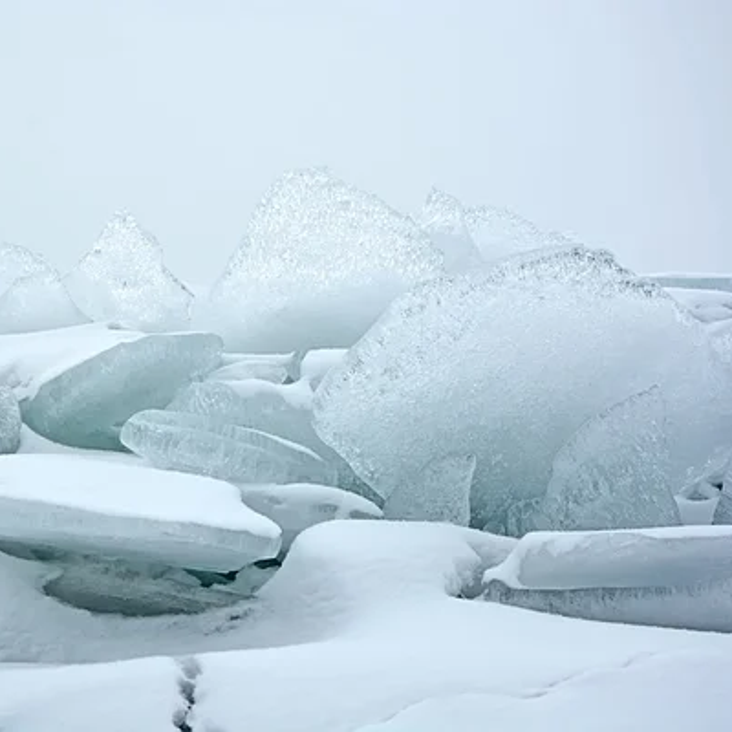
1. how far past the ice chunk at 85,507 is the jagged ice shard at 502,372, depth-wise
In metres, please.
0.75 metres.
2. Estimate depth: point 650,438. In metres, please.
3.48 metres.
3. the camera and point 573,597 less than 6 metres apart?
Yes.
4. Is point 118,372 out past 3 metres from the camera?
Yes.
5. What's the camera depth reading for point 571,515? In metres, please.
3.48 metres.
